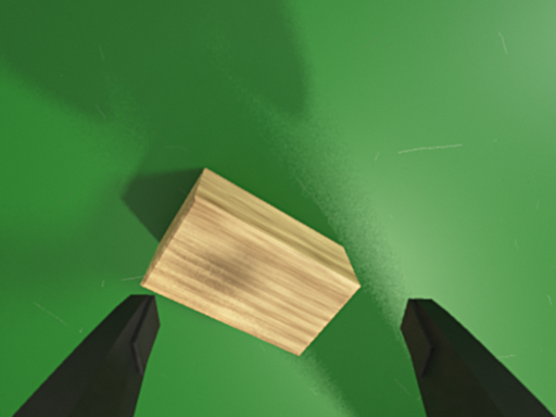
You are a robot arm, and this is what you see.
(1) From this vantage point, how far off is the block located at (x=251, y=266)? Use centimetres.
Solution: 15.0
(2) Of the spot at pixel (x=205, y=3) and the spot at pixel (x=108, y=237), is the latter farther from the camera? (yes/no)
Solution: yes
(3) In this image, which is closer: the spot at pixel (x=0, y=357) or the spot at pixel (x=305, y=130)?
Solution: spot at pixel (x=305, y=130)
